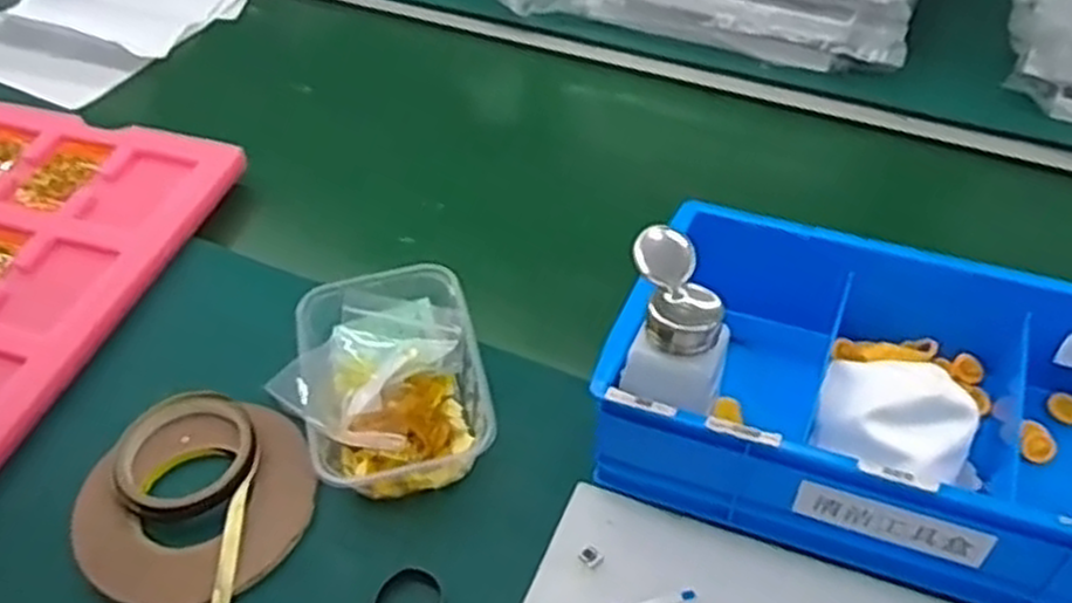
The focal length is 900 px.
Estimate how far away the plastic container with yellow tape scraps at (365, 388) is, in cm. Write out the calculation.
Edge pixels: (352, 277), (405, 496)
True size ≈ 15.4 cm
Size in pixels = √((405 − 352)² + (496 − 277)²) = 225 px
Depth = focal length × true size / size in pixels = 900 × 15.4 / 225 = 61.6 cm
